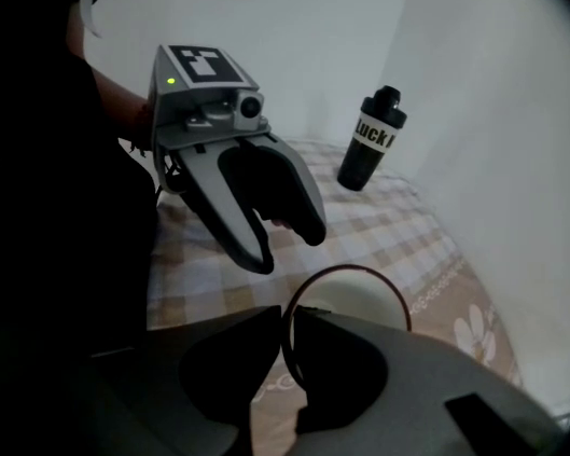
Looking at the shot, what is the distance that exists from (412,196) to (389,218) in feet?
0.580

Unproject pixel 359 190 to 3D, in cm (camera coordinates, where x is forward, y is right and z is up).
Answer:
(35.2, 17.3, 8.8)

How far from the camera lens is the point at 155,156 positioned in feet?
0.331

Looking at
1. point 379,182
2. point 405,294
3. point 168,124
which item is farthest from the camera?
point 379,182

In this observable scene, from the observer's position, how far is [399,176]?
0.446 m

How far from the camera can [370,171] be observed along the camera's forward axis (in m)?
0.313

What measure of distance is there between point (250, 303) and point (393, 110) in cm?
36.2

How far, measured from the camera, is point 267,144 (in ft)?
0.447

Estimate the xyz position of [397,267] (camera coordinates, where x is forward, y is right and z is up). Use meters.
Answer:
(0.230, 0.182, -0.066)

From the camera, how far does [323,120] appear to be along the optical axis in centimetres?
53.5

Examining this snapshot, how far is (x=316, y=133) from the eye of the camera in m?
0.573

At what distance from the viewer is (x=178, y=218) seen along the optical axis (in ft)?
0.713

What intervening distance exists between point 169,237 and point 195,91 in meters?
0.183

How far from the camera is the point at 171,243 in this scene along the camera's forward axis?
191 mm

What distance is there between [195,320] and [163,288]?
0.054m

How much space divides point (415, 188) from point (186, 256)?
23.58 inches

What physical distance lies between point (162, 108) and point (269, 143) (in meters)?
0.092

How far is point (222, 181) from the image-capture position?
0.318 feet

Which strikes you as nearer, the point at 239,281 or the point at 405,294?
the point at 239,281

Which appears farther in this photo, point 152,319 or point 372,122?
point 372,122

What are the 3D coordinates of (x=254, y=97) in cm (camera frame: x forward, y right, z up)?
(10.9, -2.5, 10.6)

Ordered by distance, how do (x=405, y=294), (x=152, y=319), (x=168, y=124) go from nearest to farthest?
(x=168, y=124) → (x=152, y=319) → (x=405, y=294)

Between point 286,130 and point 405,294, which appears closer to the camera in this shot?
point 405,294
